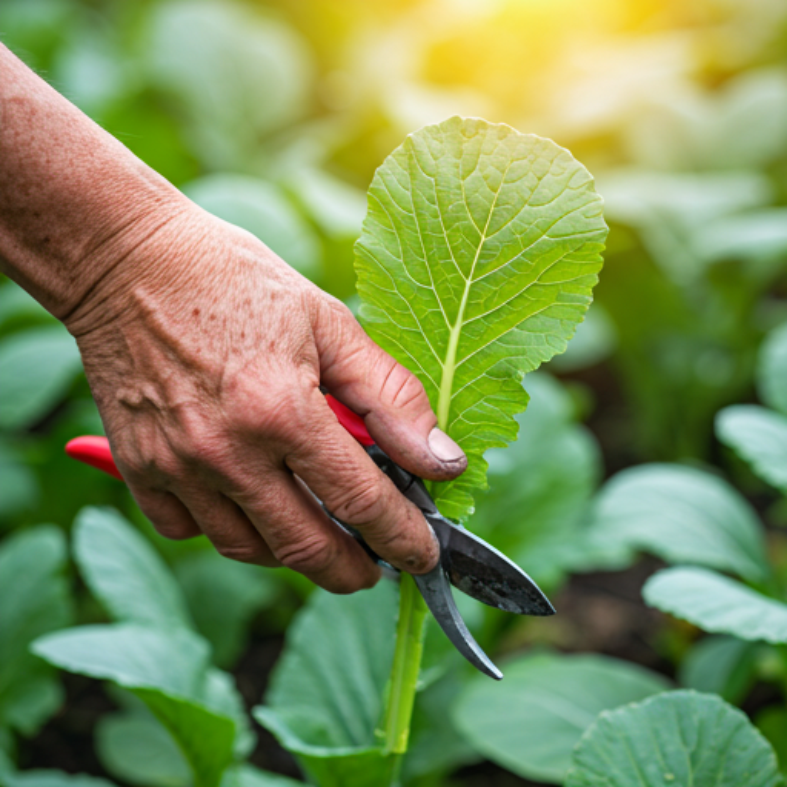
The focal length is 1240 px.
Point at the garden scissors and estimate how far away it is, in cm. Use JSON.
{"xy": [454, 547], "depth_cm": 46.8}
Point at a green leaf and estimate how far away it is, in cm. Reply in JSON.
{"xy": [478, 274], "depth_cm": 44.9}
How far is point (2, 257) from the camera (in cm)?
46.8
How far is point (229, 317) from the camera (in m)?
0.444
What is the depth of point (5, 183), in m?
0.448
